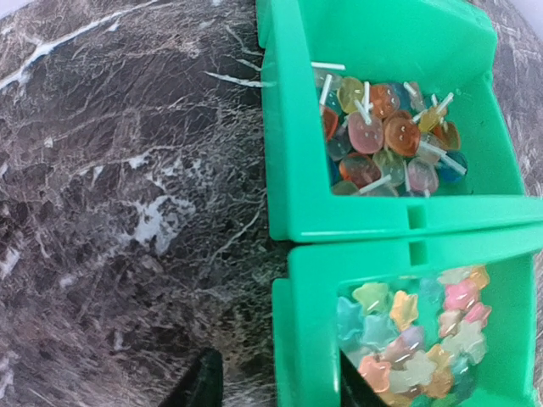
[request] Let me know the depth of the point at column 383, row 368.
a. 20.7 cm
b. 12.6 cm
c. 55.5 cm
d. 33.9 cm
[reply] b. 12.6 cm
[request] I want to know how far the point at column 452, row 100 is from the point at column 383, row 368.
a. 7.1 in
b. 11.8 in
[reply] a. 7.1 in
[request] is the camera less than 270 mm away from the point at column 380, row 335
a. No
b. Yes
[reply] b. Yes
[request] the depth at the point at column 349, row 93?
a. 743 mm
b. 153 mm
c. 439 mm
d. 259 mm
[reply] b. 153 mm
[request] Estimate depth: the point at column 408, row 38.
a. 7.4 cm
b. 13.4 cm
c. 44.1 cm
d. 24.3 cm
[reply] b. 13.4 cm
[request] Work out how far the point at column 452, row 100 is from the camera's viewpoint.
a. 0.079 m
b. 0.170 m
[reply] b. 0.170 m
